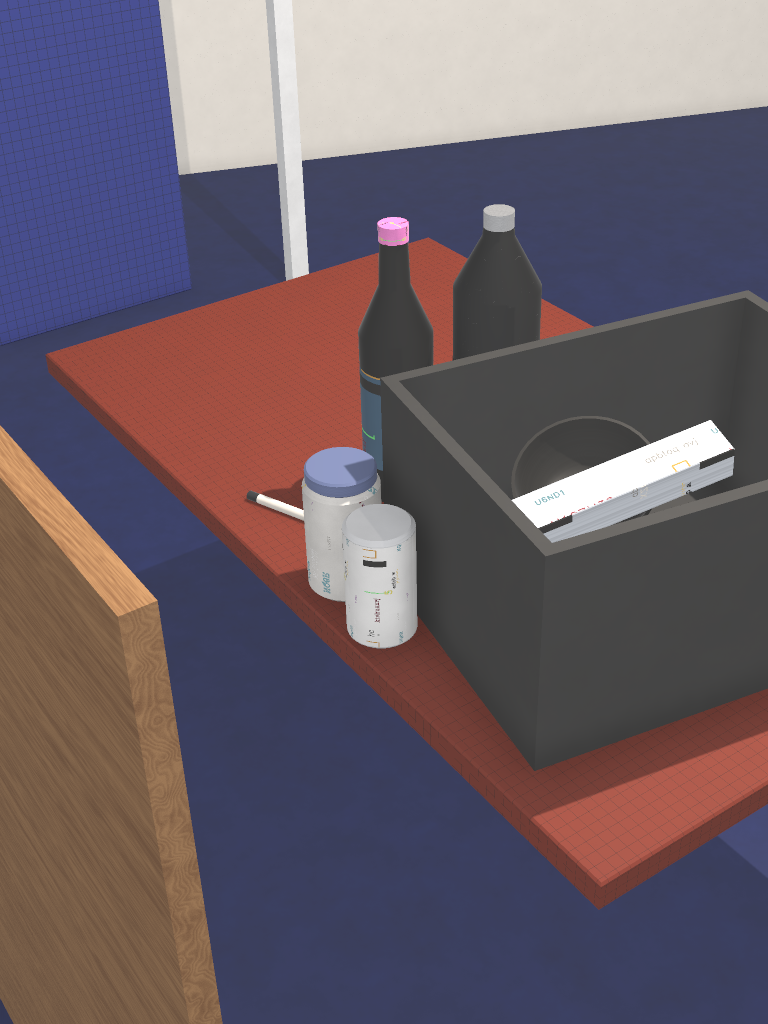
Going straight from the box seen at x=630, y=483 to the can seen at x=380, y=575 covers 0.23 metres.
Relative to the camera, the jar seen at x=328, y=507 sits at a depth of 1.24 metres.
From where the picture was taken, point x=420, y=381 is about 1.22 metres away.
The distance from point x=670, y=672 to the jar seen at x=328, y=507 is 0.34 metres.
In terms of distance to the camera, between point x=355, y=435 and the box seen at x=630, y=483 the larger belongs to point x=355, y=435.
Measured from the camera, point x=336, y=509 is 1.24 metres away.
